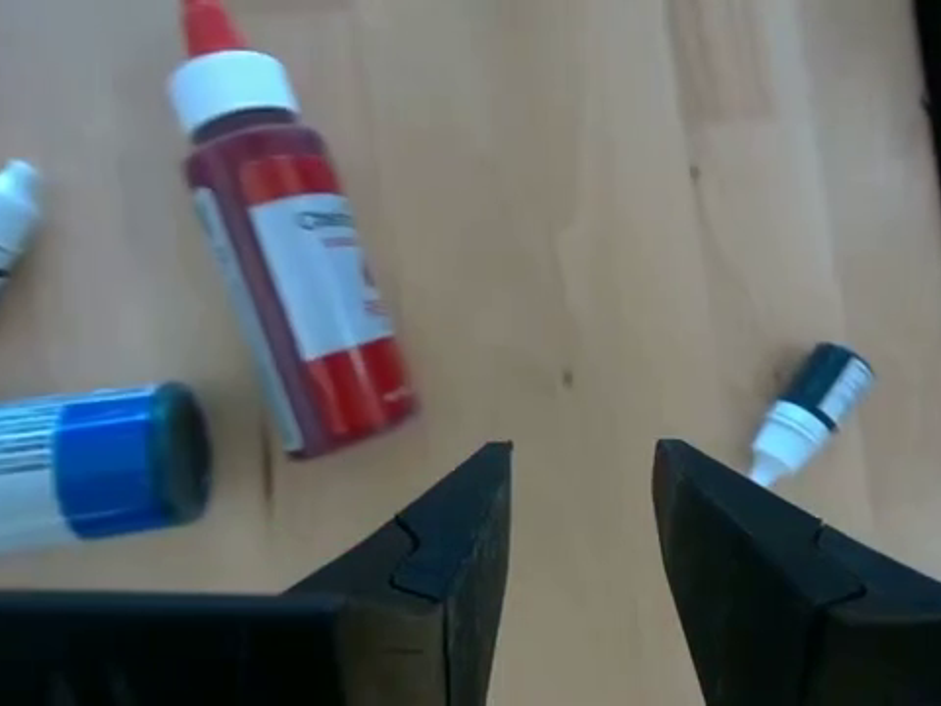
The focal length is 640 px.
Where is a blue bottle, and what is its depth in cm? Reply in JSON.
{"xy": [42, 467], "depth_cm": 13.1}
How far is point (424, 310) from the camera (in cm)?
18.1
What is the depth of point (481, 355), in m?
0.183
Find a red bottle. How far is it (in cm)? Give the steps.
Location: (287, 255)
Opposite edges: (210, 242), (341, 194)
Apparent size = sqrt((341 - 210)^2 + (242 - 194)^2) = 140 px
True size ≈ 3.2 cm
Depth = focal length * true size / apparent size = 640 * 3.2 / 140 = 14.6 cm
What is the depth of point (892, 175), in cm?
21.3
